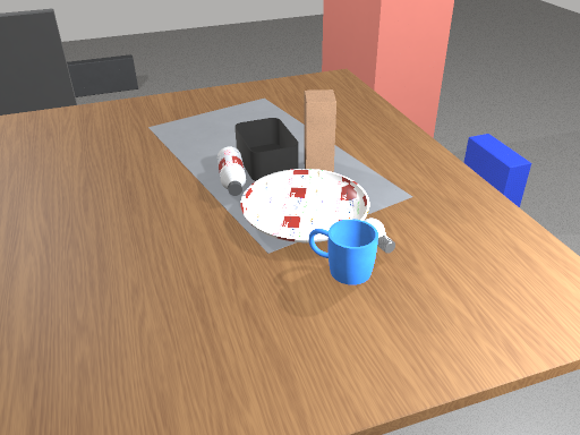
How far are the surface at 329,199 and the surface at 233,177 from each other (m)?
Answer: ~0.209 m.
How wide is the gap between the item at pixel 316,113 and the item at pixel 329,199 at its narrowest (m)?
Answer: ~0.016 m.
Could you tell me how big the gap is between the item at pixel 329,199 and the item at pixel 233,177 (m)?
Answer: ~0.010 m.
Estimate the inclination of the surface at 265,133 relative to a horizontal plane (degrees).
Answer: ~90°.
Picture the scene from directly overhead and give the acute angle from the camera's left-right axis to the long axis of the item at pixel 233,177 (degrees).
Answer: ~80°.
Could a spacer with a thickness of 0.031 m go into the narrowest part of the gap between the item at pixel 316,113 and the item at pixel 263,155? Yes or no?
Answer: No.
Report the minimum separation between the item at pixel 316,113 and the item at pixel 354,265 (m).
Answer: ~0.293 m.
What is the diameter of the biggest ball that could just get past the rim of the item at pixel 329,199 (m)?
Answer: ~0.254 m.
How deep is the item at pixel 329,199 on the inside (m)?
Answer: ~0.025 m.
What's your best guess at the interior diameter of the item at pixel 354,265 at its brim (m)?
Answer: ~0.076 m.
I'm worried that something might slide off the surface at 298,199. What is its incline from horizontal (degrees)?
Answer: ~0°.
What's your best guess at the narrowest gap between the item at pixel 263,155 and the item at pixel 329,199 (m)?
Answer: ~0.022 m.
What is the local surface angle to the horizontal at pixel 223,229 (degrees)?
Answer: ~0°.
